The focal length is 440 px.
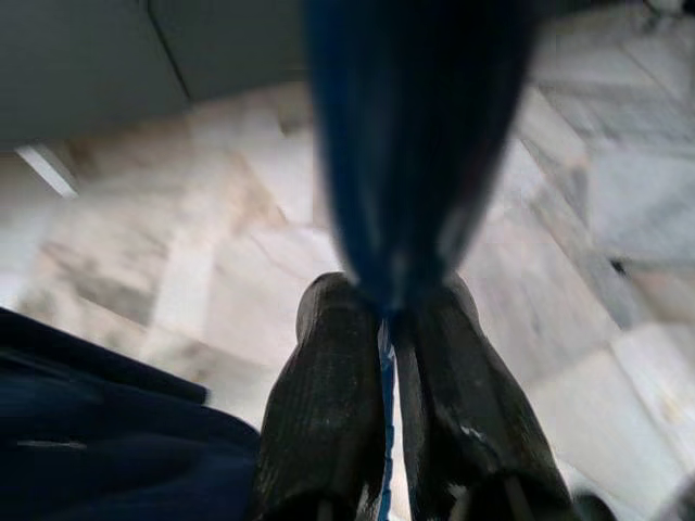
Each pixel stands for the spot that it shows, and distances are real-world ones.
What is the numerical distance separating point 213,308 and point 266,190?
302 mm

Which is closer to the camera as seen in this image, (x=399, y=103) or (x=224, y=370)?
(x=399, y=103)

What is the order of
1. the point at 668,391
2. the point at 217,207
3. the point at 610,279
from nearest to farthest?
the point at 668,391, the point at 610,279, the point at 217,207

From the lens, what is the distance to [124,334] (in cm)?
86.9

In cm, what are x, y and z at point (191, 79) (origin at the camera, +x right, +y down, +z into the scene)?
(-29.9, -33.8, 82.5)

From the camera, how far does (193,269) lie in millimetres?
929

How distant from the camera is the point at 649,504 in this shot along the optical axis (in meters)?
0.679

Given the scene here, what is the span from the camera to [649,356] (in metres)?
0.791

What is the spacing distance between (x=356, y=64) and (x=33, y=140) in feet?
3.250

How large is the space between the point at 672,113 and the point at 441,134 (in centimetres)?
126.5

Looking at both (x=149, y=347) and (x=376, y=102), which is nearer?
(x=376, y=102)

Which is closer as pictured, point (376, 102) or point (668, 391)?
point (376, 102)

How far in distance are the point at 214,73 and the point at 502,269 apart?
26.41 inches

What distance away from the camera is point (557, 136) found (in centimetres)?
104.2

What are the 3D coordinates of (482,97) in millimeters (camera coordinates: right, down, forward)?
(25, -32, 85)

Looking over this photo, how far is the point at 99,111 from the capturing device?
2.724ft

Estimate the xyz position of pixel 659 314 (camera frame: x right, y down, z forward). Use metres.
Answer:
(0.577, 0.101, 0.826)

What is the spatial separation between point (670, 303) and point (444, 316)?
96.2 cm

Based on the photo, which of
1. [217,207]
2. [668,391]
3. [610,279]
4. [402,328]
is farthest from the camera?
[217,207]

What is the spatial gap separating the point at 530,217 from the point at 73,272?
98.3 centimetres

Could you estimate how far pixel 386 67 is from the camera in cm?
8.0

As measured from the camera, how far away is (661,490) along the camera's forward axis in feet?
2.253

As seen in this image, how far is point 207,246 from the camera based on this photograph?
954 millimetres
